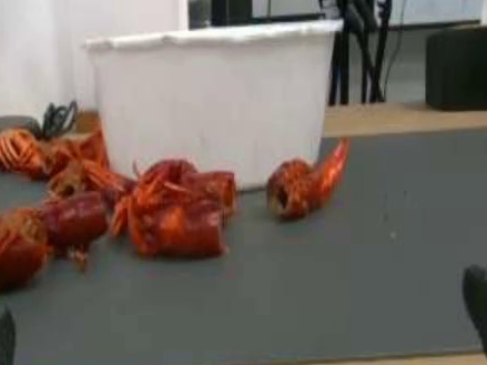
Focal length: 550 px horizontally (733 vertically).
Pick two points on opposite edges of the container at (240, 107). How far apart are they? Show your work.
Actual size: about 17.7 cm
Edges: (101, 117), (326, 102)
Size in the image = sqrt((326 - 101)^2 + (117 - 102)^2) = 225 px
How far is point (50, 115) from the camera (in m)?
0.676
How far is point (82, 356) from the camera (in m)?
0.225
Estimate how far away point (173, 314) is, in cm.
25.3
